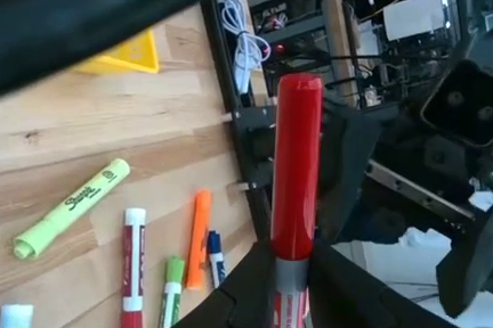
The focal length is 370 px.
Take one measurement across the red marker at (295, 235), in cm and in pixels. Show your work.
Actual span: about 1.1 cm
Edges: (271, 234), (313, 237)
Span in the image = sqrt((313 - 271)^2 + (237 - 234)^2) = 42 px
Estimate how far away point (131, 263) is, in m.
0.335
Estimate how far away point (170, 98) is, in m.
0.445
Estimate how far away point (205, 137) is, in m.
0.502
